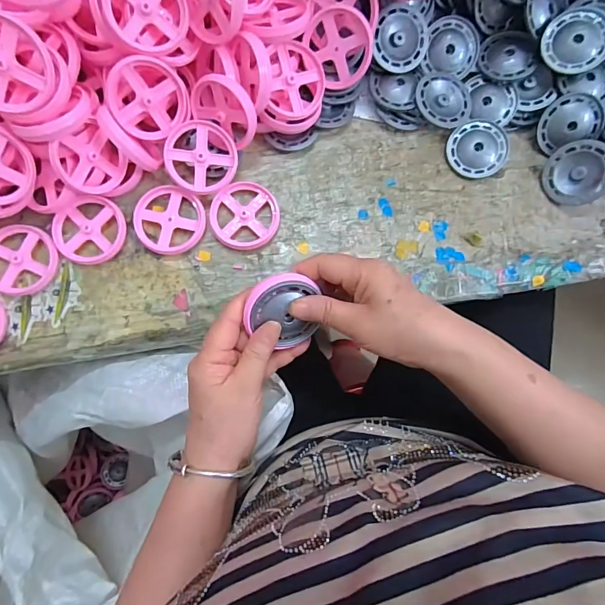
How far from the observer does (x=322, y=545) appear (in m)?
0.220

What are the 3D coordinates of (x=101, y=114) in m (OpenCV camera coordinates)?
(-0.170, -0.159, 0.335)

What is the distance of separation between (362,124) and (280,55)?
10.2cm

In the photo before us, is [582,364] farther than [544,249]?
Yes

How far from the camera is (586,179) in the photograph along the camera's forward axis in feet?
1.253

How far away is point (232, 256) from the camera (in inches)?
14.88

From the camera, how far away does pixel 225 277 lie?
0.375 metres

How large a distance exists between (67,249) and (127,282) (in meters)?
0.061

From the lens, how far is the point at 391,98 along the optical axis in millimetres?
399

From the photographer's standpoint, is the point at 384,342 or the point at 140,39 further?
the point at 140,39

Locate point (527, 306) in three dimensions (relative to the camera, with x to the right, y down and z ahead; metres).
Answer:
(0.245, 0.004, 0.437)

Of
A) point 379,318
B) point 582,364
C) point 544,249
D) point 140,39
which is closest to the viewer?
point 379,318

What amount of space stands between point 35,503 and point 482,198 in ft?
1.950

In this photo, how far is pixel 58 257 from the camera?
368 millimetres

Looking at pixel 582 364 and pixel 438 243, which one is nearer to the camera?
pixel 438 243

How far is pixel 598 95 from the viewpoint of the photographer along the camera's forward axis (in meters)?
0.388

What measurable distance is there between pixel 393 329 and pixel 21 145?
1.118 ft

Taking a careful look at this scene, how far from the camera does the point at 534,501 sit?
0.208m

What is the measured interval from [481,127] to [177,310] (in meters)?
0.346

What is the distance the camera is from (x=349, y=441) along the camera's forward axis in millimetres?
318

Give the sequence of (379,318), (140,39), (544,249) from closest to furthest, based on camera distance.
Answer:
(379,318) → (140,39) → (544,249)

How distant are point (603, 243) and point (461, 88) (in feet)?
0.680

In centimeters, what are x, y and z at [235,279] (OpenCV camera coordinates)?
(-6.4, -2.2, 37.5)
